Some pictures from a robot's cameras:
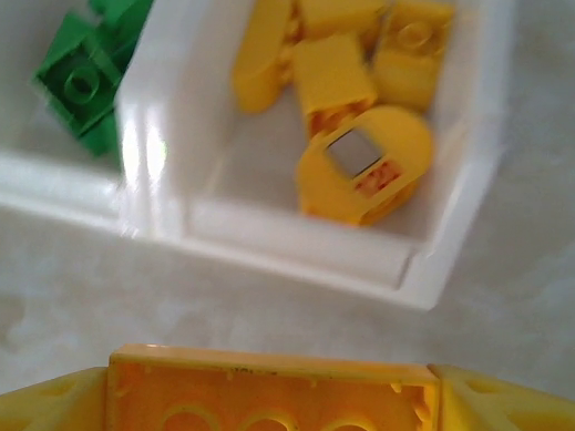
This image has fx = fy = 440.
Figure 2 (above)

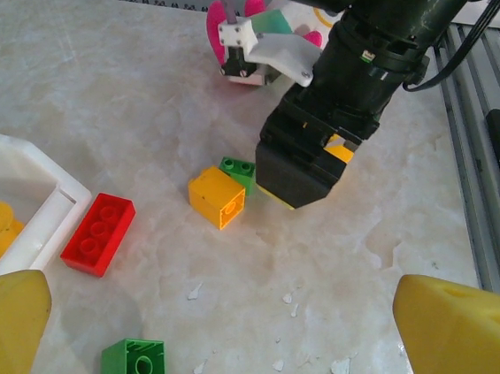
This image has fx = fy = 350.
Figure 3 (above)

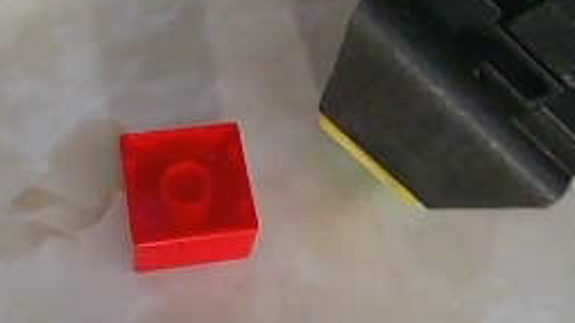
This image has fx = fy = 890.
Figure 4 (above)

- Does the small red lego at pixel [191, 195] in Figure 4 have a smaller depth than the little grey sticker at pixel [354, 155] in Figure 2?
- no
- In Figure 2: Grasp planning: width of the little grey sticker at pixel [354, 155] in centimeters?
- 1.7 cm
